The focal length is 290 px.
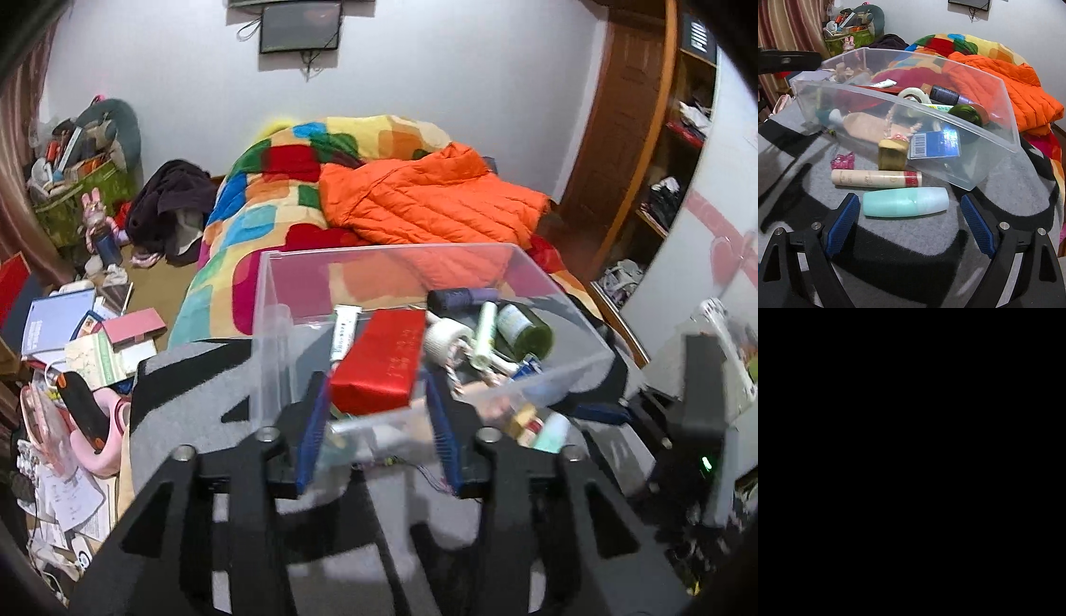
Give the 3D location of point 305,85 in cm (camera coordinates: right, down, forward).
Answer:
(-39.0, -116.0, 117.4)

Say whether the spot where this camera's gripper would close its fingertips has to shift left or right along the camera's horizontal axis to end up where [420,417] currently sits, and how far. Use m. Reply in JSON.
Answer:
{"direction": "right", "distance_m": 0.021}

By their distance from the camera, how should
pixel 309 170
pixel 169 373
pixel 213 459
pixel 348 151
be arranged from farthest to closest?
pixel 348 151, pixel 309 170, pixel 169 373, pixel 213 459

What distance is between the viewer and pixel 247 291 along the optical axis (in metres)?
0.384

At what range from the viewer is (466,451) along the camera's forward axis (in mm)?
71

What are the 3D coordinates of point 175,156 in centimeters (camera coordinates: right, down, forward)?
(-116.6, -85.0, 118.9)

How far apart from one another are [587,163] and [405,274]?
2364 mm

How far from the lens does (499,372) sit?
0.225 m

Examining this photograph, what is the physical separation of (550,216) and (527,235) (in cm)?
202.1

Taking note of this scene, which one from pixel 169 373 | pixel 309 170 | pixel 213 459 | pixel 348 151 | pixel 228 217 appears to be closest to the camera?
pixel 213 459

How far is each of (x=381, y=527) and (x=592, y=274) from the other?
1634 millimetres

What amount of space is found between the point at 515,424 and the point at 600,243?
2.273 metres

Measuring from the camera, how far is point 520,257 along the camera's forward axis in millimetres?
278

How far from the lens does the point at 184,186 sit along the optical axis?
66.3 cm

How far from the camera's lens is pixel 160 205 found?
24.09 inches

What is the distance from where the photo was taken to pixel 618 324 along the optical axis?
112.0cm

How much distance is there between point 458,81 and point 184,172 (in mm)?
1547

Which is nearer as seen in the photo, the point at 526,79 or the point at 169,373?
the point at 169,373

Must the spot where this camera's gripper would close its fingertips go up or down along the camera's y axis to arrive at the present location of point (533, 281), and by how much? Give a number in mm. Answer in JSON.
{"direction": "up", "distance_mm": 60}

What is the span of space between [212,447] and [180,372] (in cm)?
8.3

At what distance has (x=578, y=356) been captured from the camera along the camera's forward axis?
0.685 feet

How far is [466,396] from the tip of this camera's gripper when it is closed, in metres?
0.050

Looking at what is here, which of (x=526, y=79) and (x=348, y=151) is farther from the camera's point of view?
(x=526, y=79)

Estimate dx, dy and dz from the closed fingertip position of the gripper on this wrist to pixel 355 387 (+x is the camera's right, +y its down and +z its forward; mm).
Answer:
(-15, 18, 53)

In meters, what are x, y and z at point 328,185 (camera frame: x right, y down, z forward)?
(-0.113, -0.268, 0.605)

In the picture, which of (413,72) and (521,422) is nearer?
(521,422)

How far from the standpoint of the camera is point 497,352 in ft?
0.807
